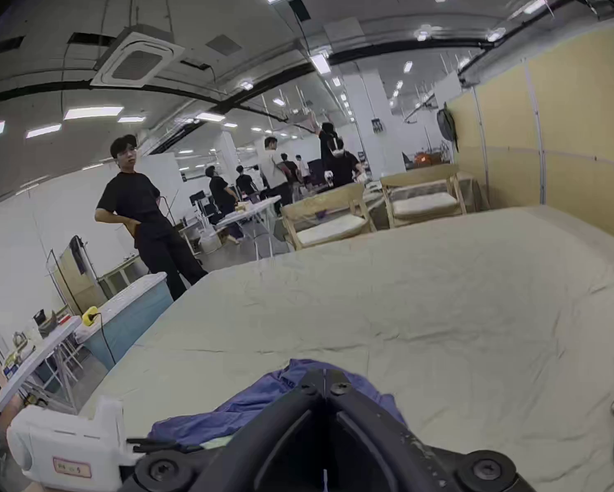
Estimate depth: the spot at <271, 342>.
=> In this image, the depth of the spot at <271, 342> is roughly 57.6 centimetres.
Can you tell how far the spot at <140, 197> is from the camera?
=> Measured from the camera, the spot at <140, 197> is 144.0 centimetres away.
Let me know whether the spot at <511, 197> is farther from the camera than 80 centimetres.
=> Yes
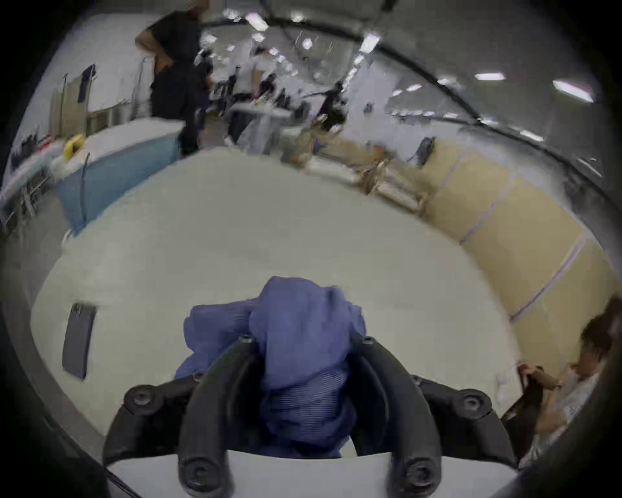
Estimate depth: the spot at <278, 210>.
=> In this image, the depth of the spot at <278, 210> is roughly 65.4 centimetres.
Can you tell how far the spot at <451, 259> is from the camera?
=> Measured from the camera, the spot at <451, 259> is 96.3 centimetres away.
Let me know whether the spot at <167, 310> is farther from the camera than 20 centimetres.
=> Yes
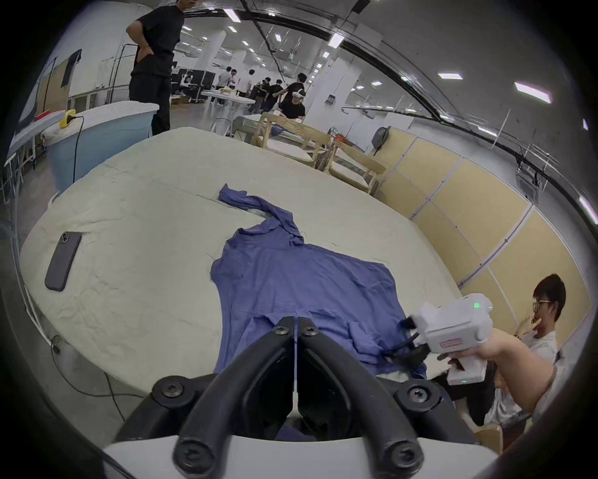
Estimate depth: the spot at <197, 225>.
=> In this image, the depth of the spot at <197, 225> is roughly 38.3 centimetres.
Can you tell how far the spot at <304, 274> is from the camera?
=> Measured from the camera, the spot at <304, 274> is 42.1 centimetres away.
Let me know whether the spot at <222, 97> is farther from the camera than 50 centimetres.
=> Yes
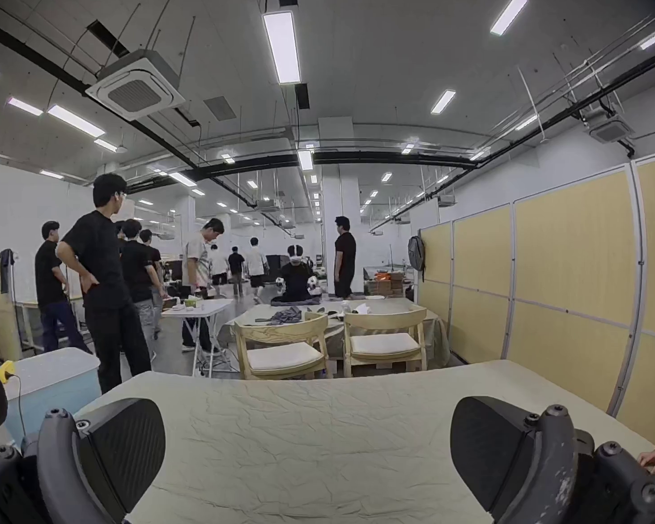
Estimate depth: the spot at <230, 437>.
=> In this image, the depth of the spot at <230, 437> is roughly 64.4 centimetres.
Can you tell how far the spot at <212, 129> is from the camera?
=> Measured from the camera, the spot at <212, 129> is 661.8 centimetres away.
Let me know whether the spot at <437, 332> is farther from the camera than 500 centimetres.
=> No
